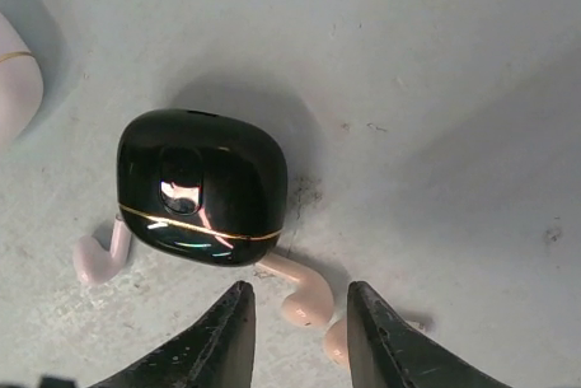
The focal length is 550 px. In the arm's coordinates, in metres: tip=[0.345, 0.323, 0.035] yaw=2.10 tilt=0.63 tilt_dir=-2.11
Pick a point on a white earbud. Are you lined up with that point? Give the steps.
White earbud: at (309, 303)
Where the gripper would land if lowered vertically: (327, 254)
Error right in the image ≈ -0.004 m
Error up in the image ≈ -0.014 m
Image right, in the arm's axes = (cos(yaw), sin(yaw)) = (cos(2.10), sin(2.10)) = (-0.505, 0.863)
Image up, in the arm's axes = (-sin(yaw), cos(yaw)) = (-0.863, -0.505)
Move = error right × image right + error up × image up = -0.004 × (-0.505, 0.863) + (-0.014) × (-0.863, -0.505) = (0.014, 0.004) m
Target = tip + move = (0.345, 0.323) + (0.014, 0.004) = (0.359, 0.327) m
Length of the move = √(0.014² + 0.004²) = 0.015 m
Lined up (within 0.02 m)? 0.015 < 0.02, so yes
